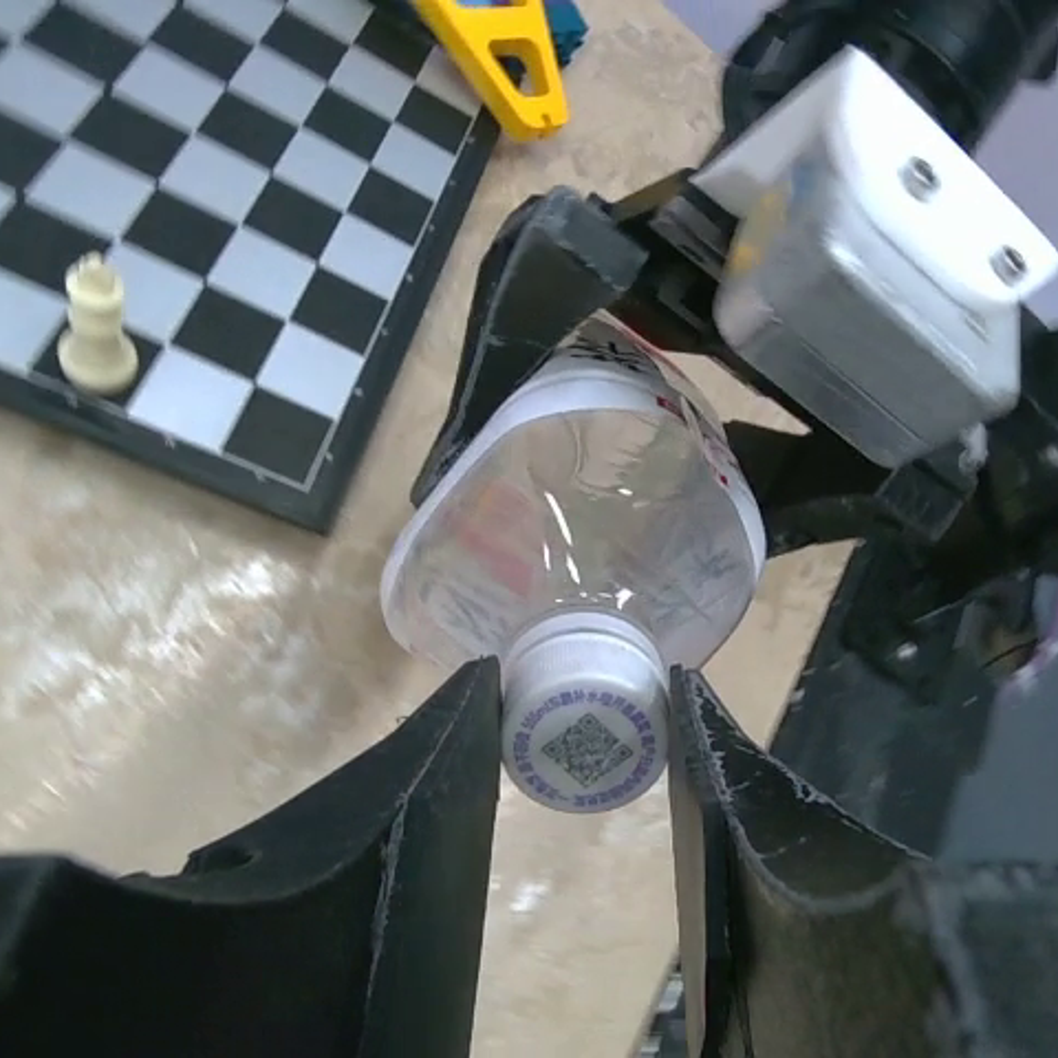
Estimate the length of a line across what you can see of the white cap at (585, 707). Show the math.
Real size ≈ 3.5 cm
Endpoints: (585, 611), (585, 812)
Size in pixels = 812 - 611 = 201 px
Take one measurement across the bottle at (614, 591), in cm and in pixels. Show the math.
Real size ≈ 6.9 cm
Endpoints: (457, 463), (701, 662)
Size in pixels = √((701 - 457)² + (662 - 463)²) = 315 px
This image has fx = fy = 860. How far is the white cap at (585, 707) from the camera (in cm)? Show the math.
Distance = focal length × real size / size in pixels = 860 × 3.5 / 201 = 15.0 cm
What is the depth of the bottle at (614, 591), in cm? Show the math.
Distance = focal length × real size / size in pixels = 860 × 6.9 / 315 = 18.8 cm
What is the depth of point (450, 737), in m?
0.105
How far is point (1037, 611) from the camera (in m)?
0.566
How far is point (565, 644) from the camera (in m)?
0.149
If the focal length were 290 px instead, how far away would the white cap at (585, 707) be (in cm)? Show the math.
Distance = focal length × real size / size in pixels = 290 × 3.5 / 201 = 5.0 cm
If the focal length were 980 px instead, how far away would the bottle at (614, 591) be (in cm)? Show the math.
Distance = focal length × real size / size in pixels = 980 × 6.9 / 315 = 21.5 cm
